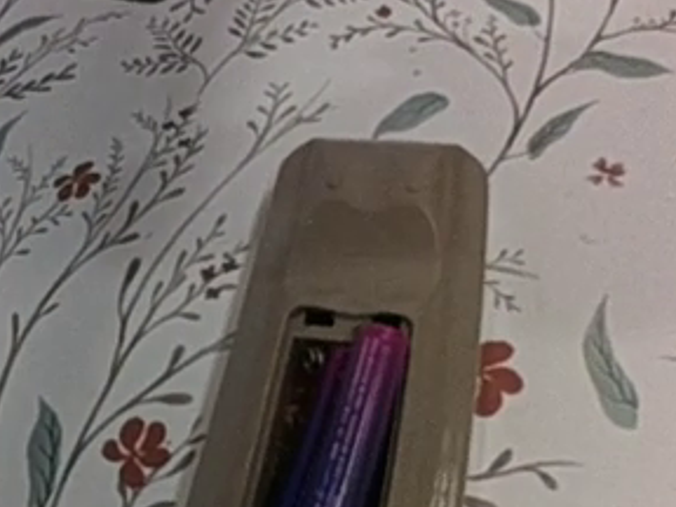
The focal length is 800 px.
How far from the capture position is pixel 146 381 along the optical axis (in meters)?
0.171

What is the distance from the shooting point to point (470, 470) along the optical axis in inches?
5.96

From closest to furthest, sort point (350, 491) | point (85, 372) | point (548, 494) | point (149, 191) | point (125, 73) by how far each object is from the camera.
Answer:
point (350, 491) < point (548, 494) < point (85, 372) < point (149, 191) < point (125, 73)

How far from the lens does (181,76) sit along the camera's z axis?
240 millimetres

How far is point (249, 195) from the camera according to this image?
20.4cm

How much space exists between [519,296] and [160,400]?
0.083 metres

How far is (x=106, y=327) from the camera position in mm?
181

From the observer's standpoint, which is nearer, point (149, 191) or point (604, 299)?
point (604, 299)

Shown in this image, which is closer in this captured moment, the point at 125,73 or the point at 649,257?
the point at 649,257

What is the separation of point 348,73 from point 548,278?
8.9 centimetres

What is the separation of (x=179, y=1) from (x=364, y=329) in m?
0.173

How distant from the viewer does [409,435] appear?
13.4cm

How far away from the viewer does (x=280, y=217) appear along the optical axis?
173mm

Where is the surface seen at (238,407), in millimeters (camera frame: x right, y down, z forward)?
(-18, 28, 145)

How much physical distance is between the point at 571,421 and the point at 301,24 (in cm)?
15.3

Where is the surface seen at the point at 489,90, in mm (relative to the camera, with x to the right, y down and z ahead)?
(43, -46, 222)

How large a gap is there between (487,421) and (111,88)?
15.6cm

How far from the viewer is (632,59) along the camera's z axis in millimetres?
227

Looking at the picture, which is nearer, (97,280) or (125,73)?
(97,280)

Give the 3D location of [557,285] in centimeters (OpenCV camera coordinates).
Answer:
(5.0, 0.6, 17.8)

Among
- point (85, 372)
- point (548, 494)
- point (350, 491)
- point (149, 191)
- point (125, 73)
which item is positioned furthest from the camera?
point (125, 73)

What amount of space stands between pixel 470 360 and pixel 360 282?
0.085 feet

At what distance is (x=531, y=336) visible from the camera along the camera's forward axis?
17.0 cm
